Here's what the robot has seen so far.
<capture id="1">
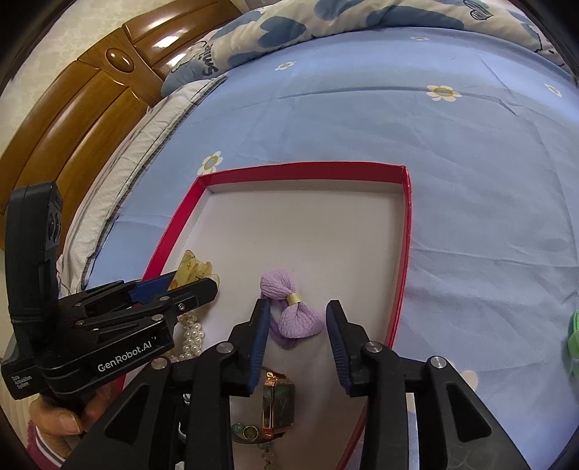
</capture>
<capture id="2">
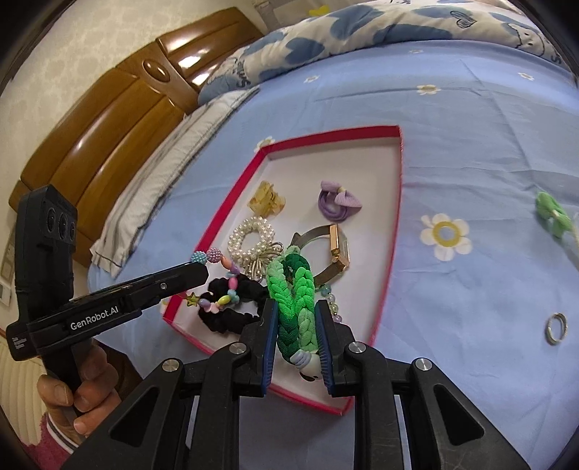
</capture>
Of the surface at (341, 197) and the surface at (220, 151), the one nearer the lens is the surface at (341, 197).
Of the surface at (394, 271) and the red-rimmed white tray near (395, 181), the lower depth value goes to the surface at (394, 271).
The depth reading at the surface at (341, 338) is 8.9 centimeters.
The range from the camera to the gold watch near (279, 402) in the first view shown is 10.1 centimeters.
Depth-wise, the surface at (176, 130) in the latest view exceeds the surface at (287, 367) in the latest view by 58.0 centimeters.
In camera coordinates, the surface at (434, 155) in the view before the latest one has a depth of 15.0 centimeters.
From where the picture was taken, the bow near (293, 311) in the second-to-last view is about 12.8 centimeters away.
